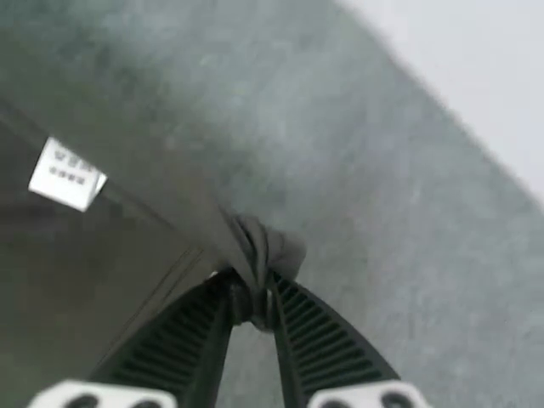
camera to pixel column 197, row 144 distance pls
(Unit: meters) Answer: 0.224 m.
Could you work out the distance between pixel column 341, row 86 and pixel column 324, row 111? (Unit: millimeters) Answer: 24 mm.
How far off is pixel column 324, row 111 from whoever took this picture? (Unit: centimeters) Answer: 26.2 cm.
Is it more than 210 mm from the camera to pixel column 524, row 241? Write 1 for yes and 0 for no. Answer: 1
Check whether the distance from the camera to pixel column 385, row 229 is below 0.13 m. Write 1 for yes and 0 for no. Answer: 0
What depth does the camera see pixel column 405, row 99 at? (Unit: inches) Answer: 11.5 in.
